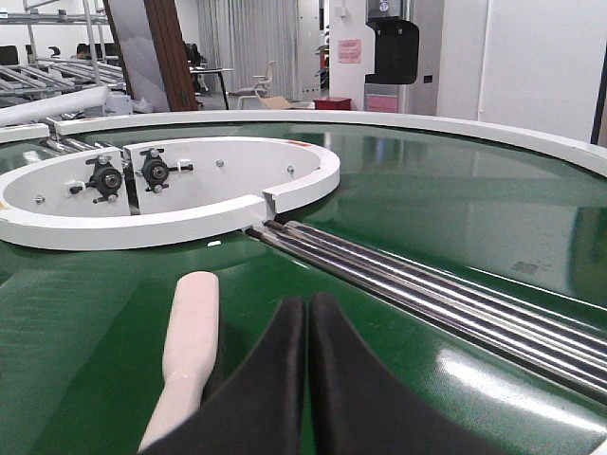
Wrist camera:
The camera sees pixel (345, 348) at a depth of 9.2 centimetres.
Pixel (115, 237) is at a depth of 60.4 centimetres.
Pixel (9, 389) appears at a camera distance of 37.3 centimetres.
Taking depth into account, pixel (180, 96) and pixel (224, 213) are 151.1 centimetres apart.
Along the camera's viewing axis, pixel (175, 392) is 26.8 centimetres out.
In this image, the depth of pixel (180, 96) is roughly 201.2 centimetres.
